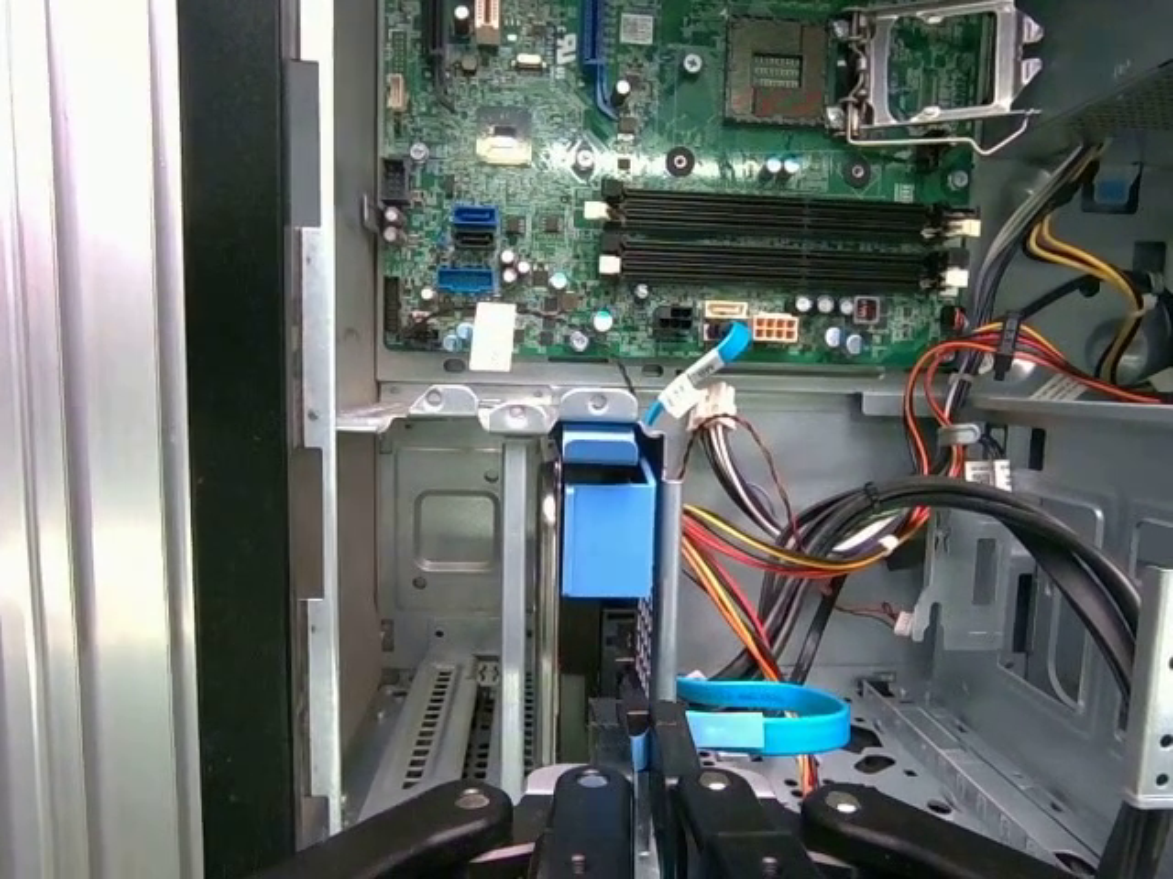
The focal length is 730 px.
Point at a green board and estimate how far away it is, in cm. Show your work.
Location: (523, 86)
Edges: (407, 179), (966, 179)
Apparent size = 966 − 407 = 559 px
True size ≈ 23.2 cm
Depth = focal length × true size ÷ apparent size = 730 × 23.2 ÷ 559 = 30.3 cm
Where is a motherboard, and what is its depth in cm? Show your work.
Location: (636, 173)
Edges: (382, 173), (968, 186)
Apparent size = √((968 − 382)² + (186 − 173)²) = 586 px
True size ≈ 24.2 cm
Depth = focal length × true size ÷ apparent size = 730 × 24.2 ÷ 586 = 30.1 cm
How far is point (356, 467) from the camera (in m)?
0.283
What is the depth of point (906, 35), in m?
0.296
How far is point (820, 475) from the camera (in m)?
0.325
